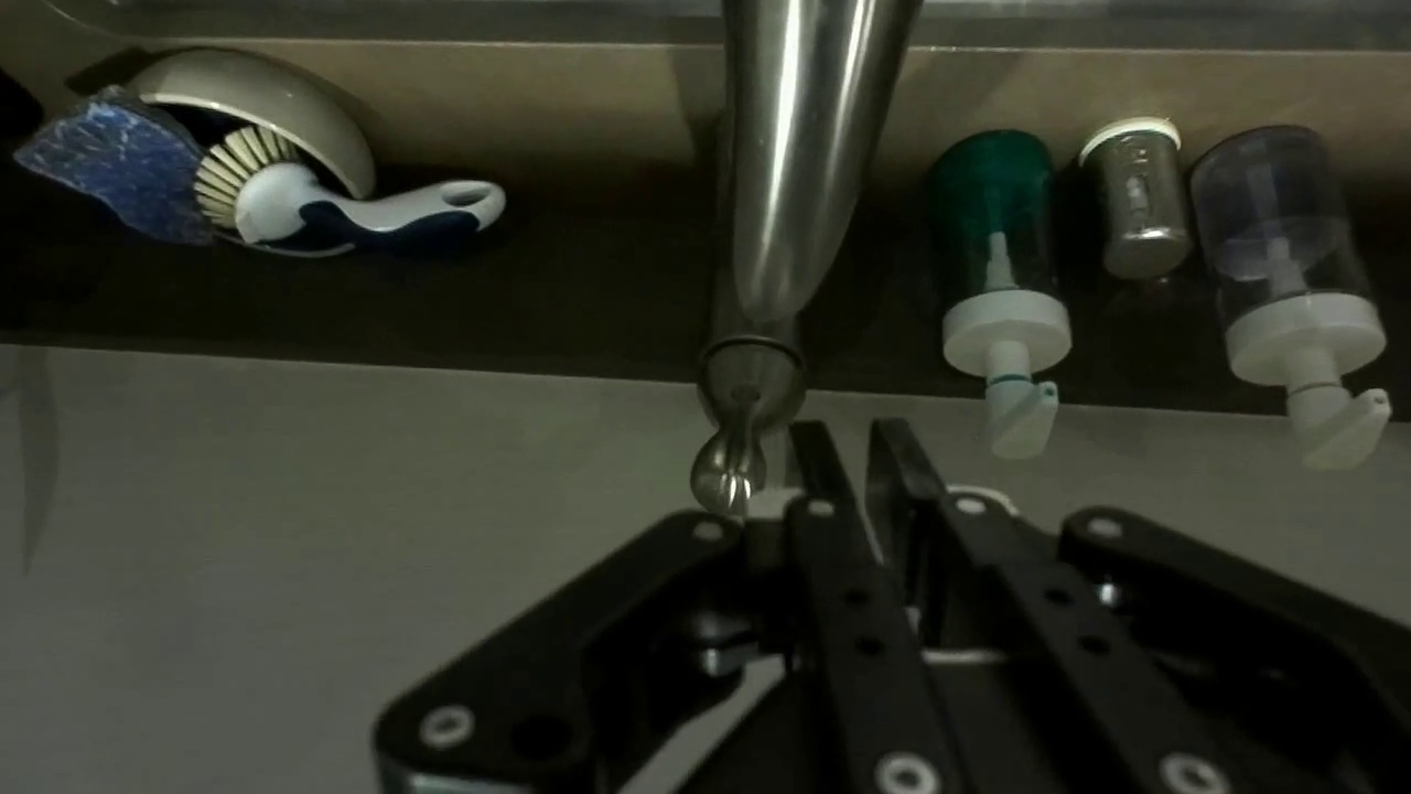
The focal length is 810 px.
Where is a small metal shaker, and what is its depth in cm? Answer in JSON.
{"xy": [1141, 199], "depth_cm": 39.0}
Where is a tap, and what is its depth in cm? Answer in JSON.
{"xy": [810, 143], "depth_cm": 18.9}
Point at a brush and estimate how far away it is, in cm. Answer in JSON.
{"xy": [364, 211], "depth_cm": 44.2}
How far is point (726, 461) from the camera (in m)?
0.340
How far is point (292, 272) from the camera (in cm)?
51.6
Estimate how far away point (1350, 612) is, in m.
0.101
